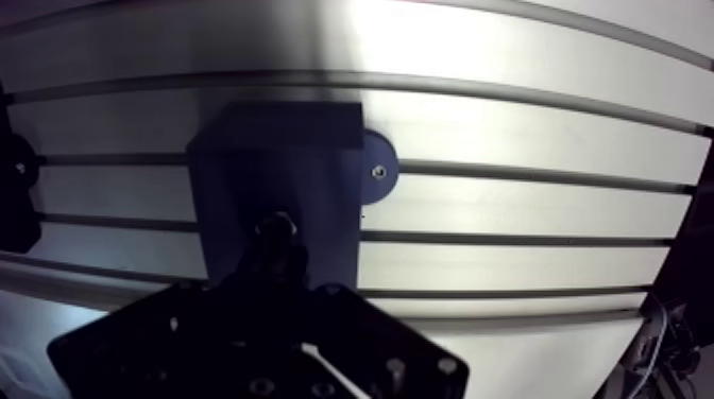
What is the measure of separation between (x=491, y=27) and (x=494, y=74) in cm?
2.7

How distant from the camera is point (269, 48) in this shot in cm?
20.1

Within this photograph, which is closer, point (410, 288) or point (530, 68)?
point (530, 68)

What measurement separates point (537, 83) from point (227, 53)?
0.569 feet

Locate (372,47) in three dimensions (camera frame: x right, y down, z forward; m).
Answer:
(0.010, -0.086, 0.201)

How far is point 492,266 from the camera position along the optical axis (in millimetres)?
275

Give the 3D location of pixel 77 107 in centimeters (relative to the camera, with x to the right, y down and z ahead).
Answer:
(-18.0, -6.7, 21.5)

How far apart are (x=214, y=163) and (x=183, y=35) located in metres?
0.092

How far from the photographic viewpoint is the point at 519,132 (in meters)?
0.223

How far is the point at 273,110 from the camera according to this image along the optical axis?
0.199 metres

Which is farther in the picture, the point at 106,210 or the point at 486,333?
the point at 486,333

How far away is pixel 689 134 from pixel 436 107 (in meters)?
0.198

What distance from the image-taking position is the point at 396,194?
246 millimetres

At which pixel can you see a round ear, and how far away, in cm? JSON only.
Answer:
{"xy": [375, 172], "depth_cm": 23.1}

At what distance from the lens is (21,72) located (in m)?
0.199

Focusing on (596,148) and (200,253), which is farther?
(200,253)

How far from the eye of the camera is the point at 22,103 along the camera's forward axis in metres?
0.211

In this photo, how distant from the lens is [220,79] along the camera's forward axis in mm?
215
